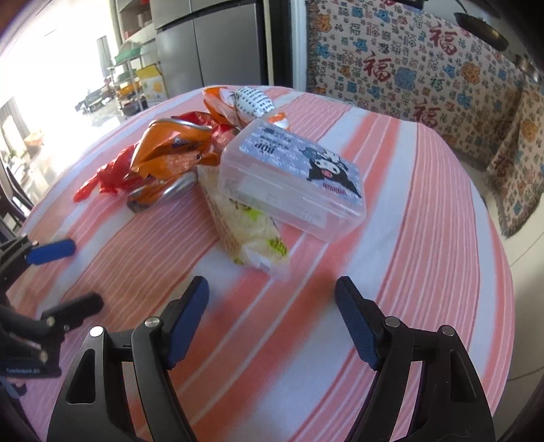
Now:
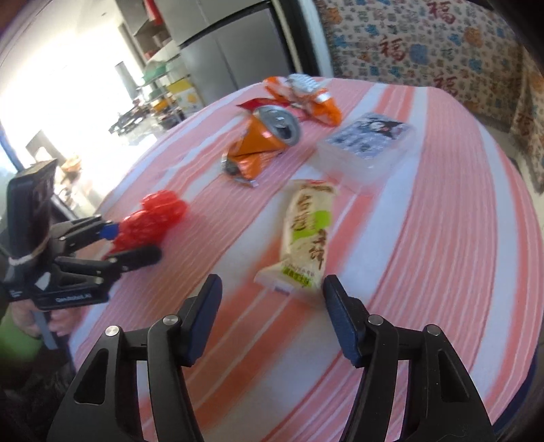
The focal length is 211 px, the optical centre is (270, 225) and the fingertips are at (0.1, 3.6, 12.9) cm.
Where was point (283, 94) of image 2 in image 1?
[223, 113]
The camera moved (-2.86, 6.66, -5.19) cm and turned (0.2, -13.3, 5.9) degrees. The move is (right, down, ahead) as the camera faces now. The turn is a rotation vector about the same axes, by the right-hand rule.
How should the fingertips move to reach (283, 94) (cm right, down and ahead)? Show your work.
Match in image 1: (223, 113)
Lens distortion: too large to triangulate
Depth: about 22.5 cm
Right of the camera: about 1.7 cm
Down from the camera: about -16.4 cm
From the fingertips = (right, down, depth) - fingertips = (1.7, -16.4, 22.5) - (0.1, 3.6, 12.9) = (1.6, -20.0, 9.6) cm
Is that point where the fingertips would close? no
